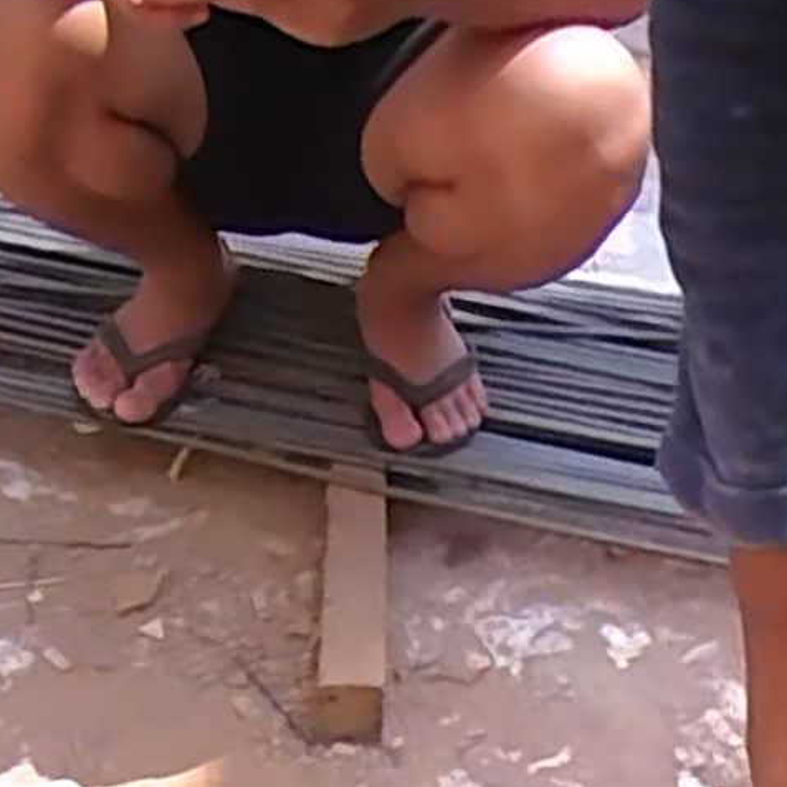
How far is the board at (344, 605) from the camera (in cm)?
100.3
